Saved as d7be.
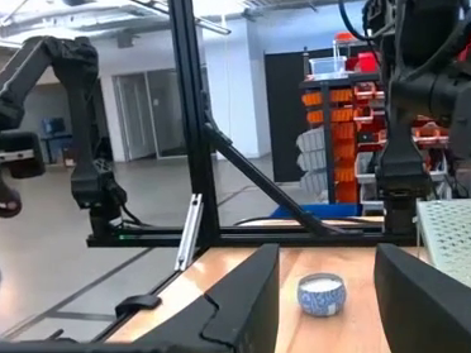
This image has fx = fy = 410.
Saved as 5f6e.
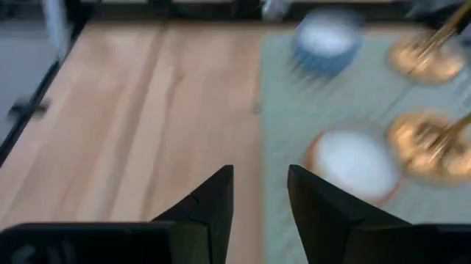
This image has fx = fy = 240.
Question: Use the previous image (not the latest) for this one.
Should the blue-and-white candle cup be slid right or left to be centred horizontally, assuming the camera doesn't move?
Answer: Left

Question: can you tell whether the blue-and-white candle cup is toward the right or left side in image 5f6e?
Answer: Right

